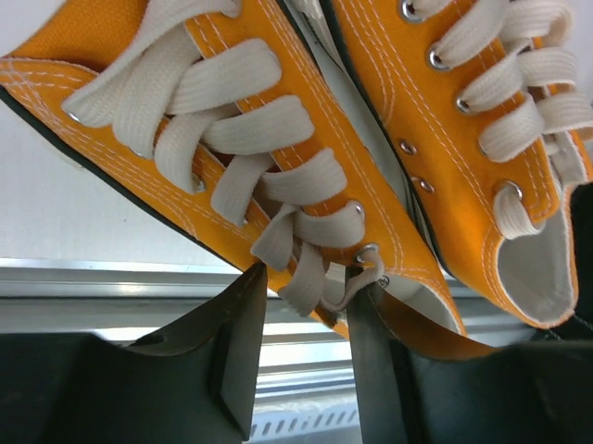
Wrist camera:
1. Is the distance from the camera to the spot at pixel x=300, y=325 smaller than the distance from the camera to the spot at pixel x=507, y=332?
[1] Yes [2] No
1
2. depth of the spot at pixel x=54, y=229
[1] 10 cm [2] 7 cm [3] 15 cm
3
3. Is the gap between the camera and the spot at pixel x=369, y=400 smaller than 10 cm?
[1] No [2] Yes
2
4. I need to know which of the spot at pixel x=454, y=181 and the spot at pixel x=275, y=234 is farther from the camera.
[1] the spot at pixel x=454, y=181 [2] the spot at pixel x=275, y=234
1
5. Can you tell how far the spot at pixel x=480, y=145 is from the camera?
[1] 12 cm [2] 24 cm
1
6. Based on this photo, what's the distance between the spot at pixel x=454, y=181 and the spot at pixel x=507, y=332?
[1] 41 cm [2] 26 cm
2
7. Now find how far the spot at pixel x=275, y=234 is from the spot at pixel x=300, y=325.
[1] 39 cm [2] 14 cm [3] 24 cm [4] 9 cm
2
